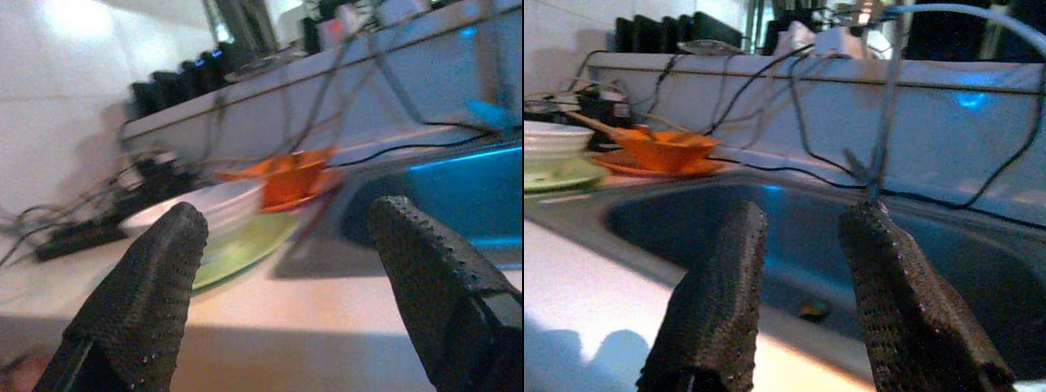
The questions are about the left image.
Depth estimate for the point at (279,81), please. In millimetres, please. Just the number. 692
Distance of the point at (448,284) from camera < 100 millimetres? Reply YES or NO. YES
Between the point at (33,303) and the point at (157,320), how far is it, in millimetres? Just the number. 457
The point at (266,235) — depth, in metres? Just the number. 0.386
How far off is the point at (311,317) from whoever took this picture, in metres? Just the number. 0.233
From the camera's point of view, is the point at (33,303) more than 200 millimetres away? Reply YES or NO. YES
